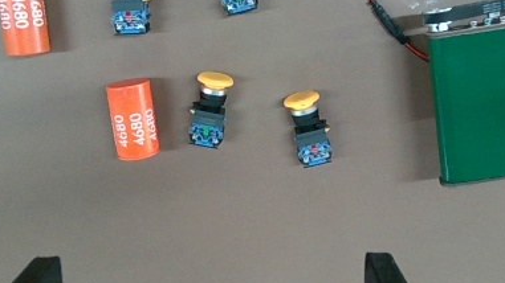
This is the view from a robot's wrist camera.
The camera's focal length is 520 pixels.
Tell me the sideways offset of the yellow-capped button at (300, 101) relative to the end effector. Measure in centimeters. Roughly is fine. 6 centimeters to the right
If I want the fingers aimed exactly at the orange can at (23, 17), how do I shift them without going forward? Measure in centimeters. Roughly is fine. 22 centimeters to the left; 9 centimeters up
